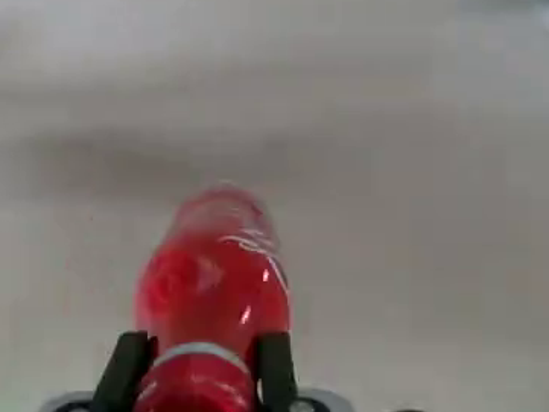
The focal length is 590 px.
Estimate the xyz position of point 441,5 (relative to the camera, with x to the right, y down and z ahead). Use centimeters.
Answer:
(14.6, -17.6, 50.9)

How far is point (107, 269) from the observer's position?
70.8 centimetres

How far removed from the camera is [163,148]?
2.071ft

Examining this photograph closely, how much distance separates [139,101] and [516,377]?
47.8 cm

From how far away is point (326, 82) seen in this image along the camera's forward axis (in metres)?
0.560

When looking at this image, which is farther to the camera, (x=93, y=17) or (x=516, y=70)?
(x=93, y=17)

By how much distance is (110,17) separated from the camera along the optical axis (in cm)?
59.6

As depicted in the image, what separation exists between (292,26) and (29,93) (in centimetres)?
32.1

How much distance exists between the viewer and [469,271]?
59.1 centimetres

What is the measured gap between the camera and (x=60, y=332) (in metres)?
0.762

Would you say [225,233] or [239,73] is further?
[239,73]

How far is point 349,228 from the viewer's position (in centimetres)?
60.7

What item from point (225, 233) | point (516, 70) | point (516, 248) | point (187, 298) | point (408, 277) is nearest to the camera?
point (187, 298)

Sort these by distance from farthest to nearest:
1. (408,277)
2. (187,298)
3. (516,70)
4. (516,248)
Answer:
(408,277) > (516,248) > (516,70) > (187,298)

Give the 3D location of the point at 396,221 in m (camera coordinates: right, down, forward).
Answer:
(0.119, 0.014, 0.591)

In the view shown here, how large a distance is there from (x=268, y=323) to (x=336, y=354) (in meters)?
0.517

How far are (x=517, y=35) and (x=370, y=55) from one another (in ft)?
0.412

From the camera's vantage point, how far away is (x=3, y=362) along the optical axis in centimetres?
79.6

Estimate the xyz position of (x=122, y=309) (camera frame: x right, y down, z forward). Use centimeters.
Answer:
(-18.6, 12.5, 72.2)

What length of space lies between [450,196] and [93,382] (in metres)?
0.508

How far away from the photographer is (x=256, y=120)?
59.2 cm

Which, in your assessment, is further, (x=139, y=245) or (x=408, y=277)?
(x=139, y=245)

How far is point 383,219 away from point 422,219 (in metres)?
0.036
